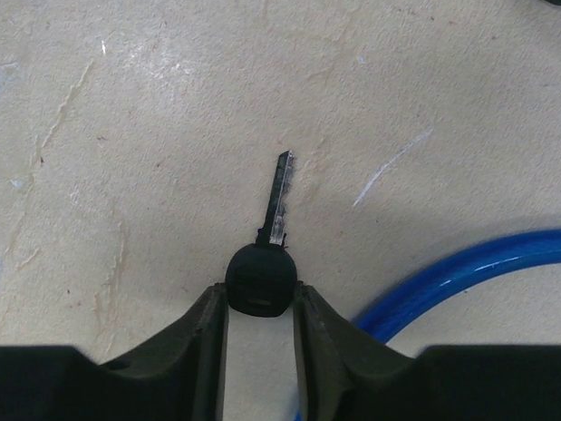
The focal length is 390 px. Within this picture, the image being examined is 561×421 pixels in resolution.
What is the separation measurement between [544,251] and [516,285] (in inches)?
0.74

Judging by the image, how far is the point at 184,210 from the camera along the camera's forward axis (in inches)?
5.69

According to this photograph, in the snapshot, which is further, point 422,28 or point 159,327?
point 159,327

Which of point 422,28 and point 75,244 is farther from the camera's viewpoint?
point 75,244

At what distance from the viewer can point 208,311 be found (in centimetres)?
11.8

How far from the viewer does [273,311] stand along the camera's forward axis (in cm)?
14.9

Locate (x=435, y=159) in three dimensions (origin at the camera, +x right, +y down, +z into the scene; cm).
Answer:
(5.4, -1.8, 13.9)

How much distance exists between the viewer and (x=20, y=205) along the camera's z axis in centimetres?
14.4

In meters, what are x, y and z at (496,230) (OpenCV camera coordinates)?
(0.079, 0.008, 0.146)

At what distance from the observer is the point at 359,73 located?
0.432 ft

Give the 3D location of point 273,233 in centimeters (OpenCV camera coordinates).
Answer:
(-0.3, 0.9, 14.6)

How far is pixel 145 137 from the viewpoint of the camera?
5.41 inches

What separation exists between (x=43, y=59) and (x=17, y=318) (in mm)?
104

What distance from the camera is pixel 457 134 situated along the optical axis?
5.39 inches

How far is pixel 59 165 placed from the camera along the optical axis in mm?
140

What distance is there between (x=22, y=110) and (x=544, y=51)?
0.18m

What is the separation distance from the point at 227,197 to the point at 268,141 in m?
0.03

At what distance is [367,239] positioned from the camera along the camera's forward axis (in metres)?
0.15

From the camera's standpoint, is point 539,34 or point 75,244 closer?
point 539,34

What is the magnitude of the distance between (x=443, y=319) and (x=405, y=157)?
0.220ft
